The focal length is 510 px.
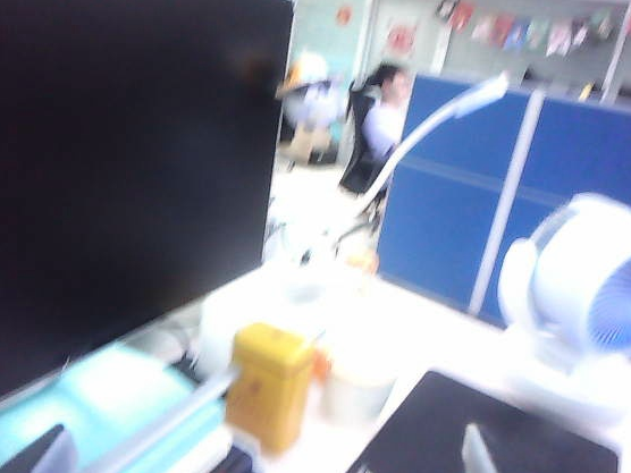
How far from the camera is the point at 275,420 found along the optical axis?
57.5 cm

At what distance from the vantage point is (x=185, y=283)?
1.677 feet

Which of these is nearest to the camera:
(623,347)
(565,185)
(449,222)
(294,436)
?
(294,436)

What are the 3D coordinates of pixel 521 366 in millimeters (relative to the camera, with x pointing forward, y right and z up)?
(776, 308, -195)

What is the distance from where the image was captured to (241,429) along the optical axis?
1.980 feet

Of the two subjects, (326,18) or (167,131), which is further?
(326,18)

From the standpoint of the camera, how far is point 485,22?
186.93 inches

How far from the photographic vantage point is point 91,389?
0.502 meters

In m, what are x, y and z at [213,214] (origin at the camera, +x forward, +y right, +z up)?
(0.516, -0.102, 0.022)

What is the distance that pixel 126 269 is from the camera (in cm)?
43.3

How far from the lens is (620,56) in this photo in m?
4.266

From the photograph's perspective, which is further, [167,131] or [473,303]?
[473,303]

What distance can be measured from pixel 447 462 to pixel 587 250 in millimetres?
314

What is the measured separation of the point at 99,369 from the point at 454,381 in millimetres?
503

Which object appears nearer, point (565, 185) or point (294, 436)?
point (294, 436)

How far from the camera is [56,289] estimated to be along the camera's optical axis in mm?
376

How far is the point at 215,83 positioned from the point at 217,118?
33 mm

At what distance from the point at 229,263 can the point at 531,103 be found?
1.976 meters

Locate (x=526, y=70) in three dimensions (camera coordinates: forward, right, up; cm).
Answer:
(466.1, 191.0, 150.5)

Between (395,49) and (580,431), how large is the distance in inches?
194.72

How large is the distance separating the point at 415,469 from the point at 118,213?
44.0cm

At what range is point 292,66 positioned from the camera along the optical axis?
52.7cm

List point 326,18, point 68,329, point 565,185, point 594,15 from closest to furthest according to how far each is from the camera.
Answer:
point 68,329, point 565,185, point 594,15, point 326,18
